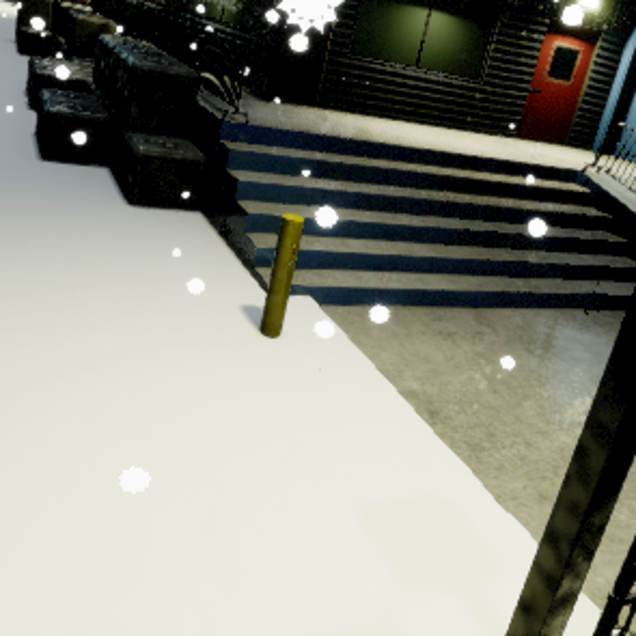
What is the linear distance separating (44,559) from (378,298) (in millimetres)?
5107

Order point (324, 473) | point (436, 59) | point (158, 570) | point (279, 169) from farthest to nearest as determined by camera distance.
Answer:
1. point (436, 59)
2. point (279, 169)
3. point (324, 473)
4. point (158, 570)

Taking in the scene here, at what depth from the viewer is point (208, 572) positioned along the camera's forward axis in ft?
12.6

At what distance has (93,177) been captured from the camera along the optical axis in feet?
33.5

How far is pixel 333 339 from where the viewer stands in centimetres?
678

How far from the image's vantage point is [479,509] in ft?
15.8

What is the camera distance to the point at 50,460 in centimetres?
437

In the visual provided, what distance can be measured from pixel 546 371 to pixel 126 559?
5.06 m

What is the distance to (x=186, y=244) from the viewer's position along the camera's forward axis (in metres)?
8.37

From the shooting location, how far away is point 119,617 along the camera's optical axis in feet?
11.4

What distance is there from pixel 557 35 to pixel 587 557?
1297 centimetres

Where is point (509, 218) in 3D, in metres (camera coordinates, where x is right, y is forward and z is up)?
(2.92, 10.33, 1.53)

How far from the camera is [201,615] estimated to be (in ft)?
11.7

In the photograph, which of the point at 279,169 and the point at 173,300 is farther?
the point at 279,169

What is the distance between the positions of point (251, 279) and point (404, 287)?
1833 mm

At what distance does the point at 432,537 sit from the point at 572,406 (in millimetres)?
3007

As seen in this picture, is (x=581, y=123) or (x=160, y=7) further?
(x=160, y=7)

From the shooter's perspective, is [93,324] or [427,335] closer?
[93,324]

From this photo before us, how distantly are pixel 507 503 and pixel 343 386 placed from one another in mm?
1590

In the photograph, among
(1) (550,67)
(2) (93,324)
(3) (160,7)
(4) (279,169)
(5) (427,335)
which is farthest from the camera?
(3) (160,7)

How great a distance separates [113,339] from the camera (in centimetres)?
588

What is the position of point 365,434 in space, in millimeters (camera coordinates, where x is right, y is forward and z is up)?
(363, 5347, -858)

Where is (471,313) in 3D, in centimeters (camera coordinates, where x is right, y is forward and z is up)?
(190, 856, 8)
